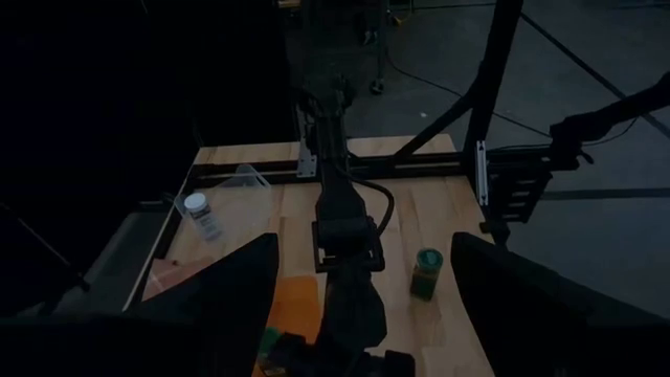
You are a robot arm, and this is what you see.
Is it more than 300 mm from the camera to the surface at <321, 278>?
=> yes
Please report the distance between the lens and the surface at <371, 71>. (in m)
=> 3.113 m
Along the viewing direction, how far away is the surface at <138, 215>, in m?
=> 2.030 m
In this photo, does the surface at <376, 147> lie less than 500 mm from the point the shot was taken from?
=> no
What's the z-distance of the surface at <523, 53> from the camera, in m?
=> 3.247 m
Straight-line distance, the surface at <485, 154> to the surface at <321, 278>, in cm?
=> 47.4 cm
